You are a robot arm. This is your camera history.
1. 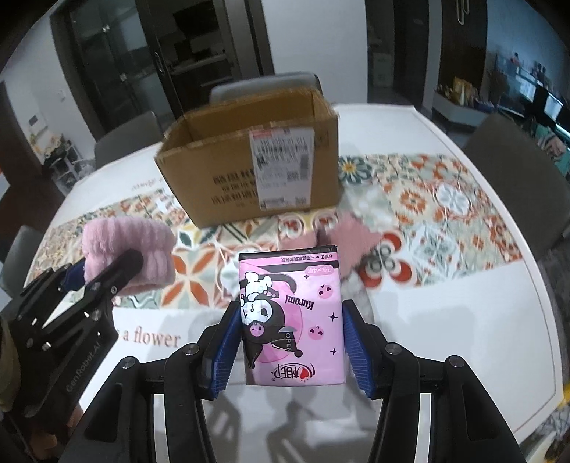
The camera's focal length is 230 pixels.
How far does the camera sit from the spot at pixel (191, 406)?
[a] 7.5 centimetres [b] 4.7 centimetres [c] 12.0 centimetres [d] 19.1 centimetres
b
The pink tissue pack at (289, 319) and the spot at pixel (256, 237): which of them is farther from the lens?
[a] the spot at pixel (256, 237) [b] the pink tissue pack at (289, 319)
a
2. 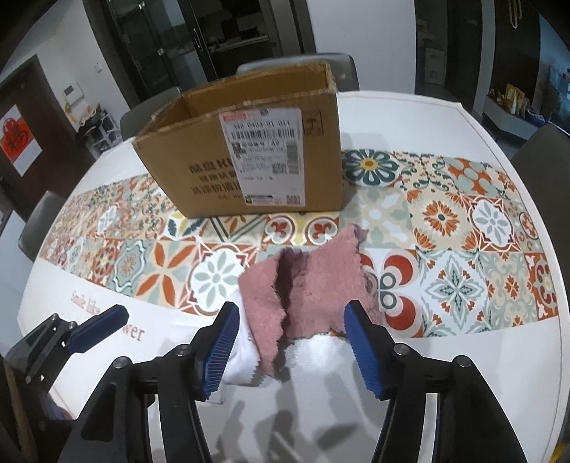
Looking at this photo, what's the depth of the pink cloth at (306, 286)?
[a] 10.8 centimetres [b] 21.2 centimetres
b
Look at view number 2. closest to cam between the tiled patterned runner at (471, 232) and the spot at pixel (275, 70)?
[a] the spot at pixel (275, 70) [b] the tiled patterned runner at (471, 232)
b
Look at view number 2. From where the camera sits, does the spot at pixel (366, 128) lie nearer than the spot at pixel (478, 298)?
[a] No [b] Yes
a
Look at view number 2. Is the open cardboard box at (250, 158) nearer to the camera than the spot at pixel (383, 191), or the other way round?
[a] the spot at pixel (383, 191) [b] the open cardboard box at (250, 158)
b
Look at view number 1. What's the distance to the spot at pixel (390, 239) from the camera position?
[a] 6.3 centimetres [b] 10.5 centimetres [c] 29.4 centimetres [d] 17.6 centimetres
c
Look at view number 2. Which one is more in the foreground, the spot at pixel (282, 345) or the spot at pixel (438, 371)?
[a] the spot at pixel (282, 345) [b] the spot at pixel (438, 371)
b
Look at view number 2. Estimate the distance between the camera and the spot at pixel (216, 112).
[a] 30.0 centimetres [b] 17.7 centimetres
b
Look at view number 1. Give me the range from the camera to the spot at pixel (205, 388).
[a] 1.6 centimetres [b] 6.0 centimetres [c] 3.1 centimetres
b
